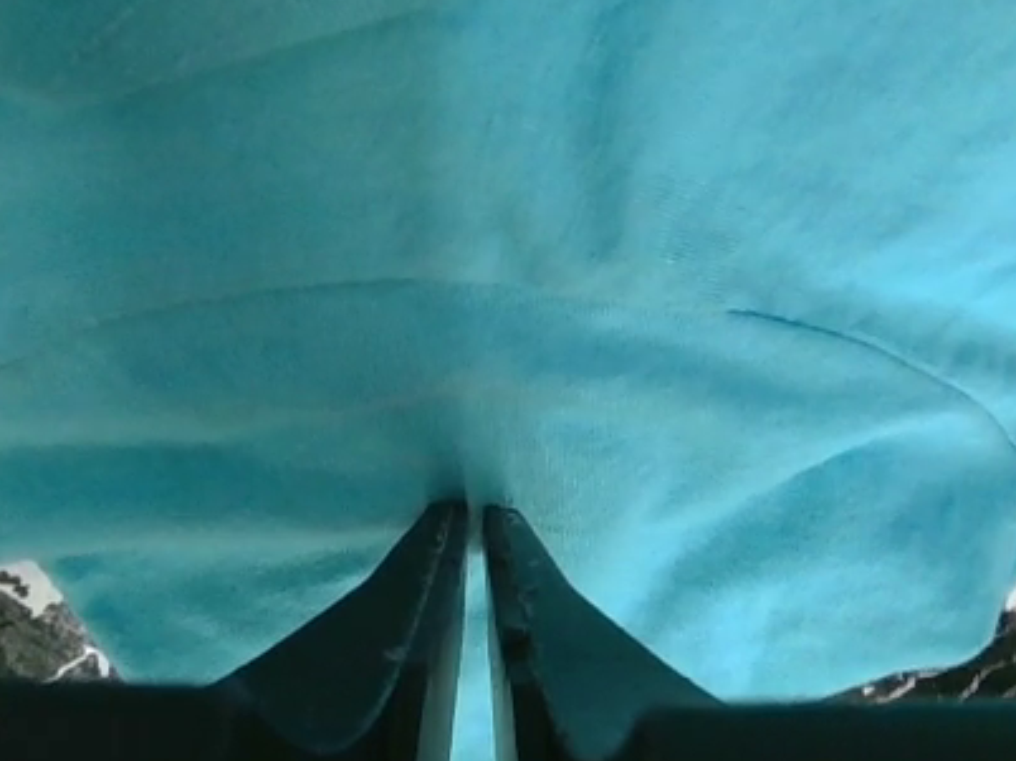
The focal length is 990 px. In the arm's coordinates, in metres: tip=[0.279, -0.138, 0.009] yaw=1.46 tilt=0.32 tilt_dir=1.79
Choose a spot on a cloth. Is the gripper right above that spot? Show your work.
Cloth: at (751, 185)
Where the gripper would land: (463, 531)
Error right in the image ~ 0.037 m
Error up in the image ~ 0.053 m
Image right, in the arm's axes = (cos(yaw), sin(yaw)) = (cos(1.46), sin(1.46)) = (0.111, 0.994)
Image up, in the arm's axes = (-sin(yaw), cos(yaw)) = (-0.994, 0.111)
Move = error right * image right + error up * image up = 0.037 * (0.111, 0.994) + 0.053 * (-0.994, 0.111) = (-0.049, 0.043) m
Goal = tip + move = (0.279, -0.138) + (-0.049, 0.043) = (0.230, -0.095) m
Length of the move = sqrt((-0.049)**2 + 0.043**2) = 0.065 m
Lined up (within 0.02 m)? 0.065 >= 0.02, so no
